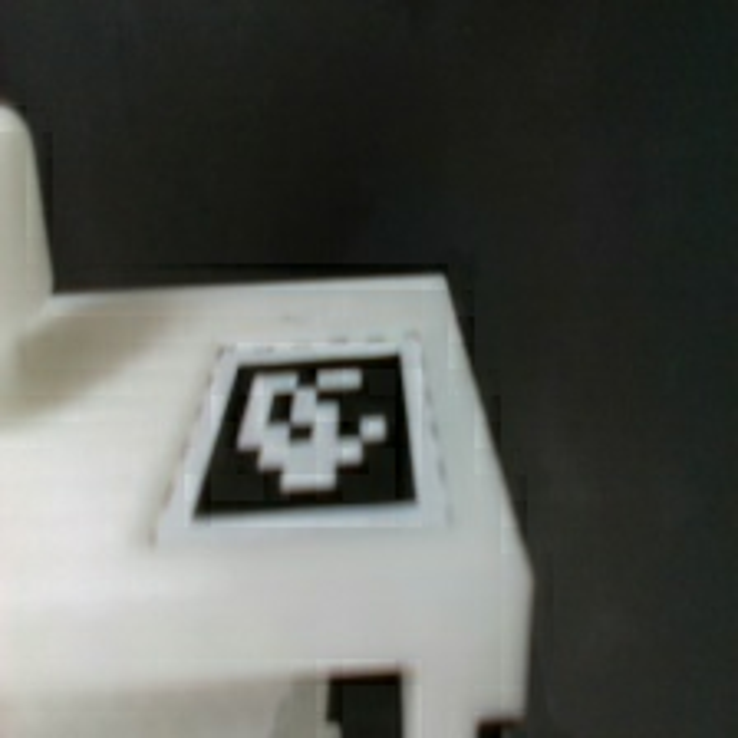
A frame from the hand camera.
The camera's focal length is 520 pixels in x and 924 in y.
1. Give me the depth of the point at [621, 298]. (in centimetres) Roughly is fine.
Approximately 13 cm.
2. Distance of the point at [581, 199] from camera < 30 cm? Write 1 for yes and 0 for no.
1
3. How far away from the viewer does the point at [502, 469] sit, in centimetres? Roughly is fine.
Approximately 14 cm.
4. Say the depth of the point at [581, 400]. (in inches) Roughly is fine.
Approximately 5 in.
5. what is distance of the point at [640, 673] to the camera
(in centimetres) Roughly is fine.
Approximately 15 cm.
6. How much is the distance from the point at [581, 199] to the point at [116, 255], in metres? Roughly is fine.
Approximately 0.11 m.
